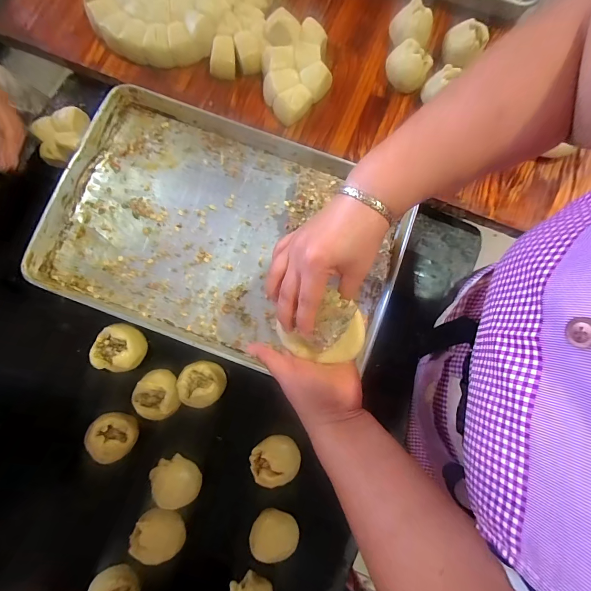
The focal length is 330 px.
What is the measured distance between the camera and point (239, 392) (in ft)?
2.572

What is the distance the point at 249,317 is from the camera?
0.594 meters

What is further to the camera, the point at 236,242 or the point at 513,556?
the point at 236,242

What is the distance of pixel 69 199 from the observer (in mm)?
601

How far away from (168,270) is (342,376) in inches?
15.80

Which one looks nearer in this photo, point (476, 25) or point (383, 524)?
point (383, 524)

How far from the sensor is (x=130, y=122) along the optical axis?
64.5 centimetres

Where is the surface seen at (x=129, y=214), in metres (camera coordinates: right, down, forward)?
(-0.313, -0.153, 0.620)

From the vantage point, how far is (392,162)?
0.978 feet

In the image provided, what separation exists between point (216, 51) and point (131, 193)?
0.308 m

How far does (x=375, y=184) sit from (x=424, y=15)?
0.534 meters

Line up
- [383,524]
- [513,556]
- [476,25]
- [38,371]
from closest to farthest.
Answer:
[513,556]
[383,524]
[476,25]
[38,371]

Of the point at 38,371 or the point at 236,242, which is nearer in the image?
the point at 236,242

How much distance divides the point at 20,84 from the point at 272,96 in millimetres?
526

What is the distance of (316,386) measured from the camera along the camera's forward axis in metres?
0.341

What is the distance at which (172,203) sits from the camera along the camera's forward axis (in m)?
0.631

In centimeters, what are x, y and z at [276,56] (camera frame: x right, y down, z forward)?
(-3.5, -43.0, 59.2)

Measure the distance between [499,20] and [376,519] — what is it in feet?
2.930

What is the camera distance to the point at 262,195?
64.0cm

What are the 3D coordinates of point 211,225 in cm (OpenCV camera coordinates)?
(-16.0, -13.3, 62.5)

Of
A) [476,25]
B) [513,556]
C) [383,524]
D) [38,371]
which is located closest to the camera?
[513,556]

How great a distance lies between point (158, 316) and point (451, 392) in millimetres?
478

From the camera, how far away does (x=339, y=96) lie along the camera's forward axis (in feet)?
2.124
